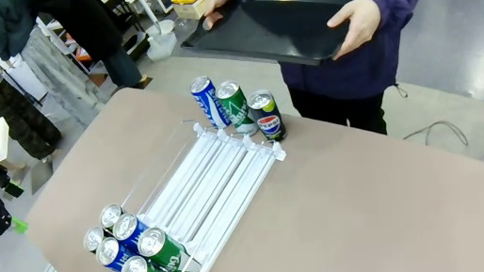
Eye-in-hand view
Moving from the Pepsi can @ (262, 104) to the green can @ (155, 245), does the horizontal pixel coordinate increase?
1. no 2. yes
1

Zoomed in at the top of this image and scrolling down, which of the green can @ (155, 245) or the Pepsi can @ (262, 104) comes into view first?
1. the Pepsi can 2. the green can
1

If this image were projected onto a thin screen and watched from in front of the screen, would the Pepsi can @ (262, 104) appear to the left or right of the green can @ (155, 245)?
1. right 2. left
1

